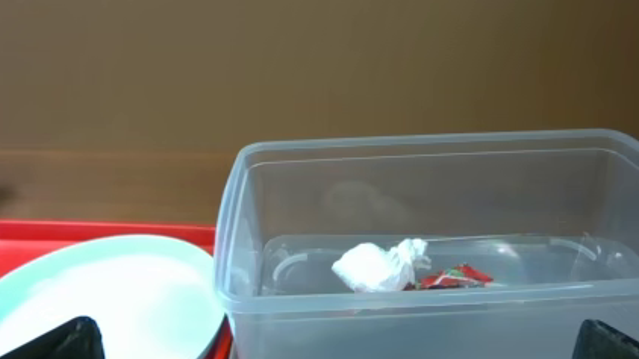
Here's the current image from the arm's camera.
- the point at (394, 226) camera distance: 0.42 m
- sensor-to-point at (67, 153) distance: 0.64 m
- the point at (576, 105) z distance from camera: 0.57 m
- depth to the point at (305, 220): 0.42 m
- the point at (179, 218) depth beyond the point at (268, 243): 0.08 m
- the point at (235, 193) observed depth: 0.33 m
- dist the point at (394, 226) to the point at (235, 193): 0.16 m
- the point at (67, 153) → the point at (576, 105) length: 0.64 m
